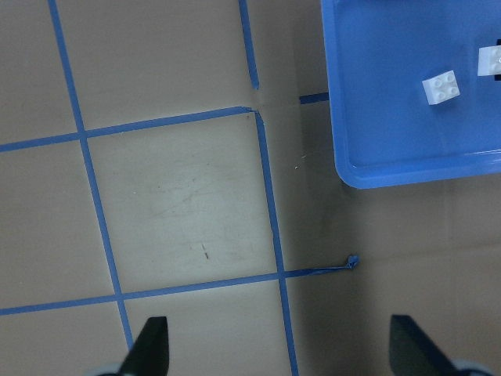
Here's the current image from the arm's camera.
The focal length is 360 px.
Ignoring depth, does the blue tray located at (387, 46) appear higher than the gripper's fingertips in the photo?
yes
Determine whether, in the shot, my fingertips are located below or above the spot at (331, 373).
above
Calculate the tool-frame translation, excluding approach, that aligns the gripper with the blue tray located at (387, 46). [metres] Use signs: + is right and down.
+0.159, -0.207
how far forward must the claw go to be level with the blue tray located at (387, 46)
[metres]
0.324
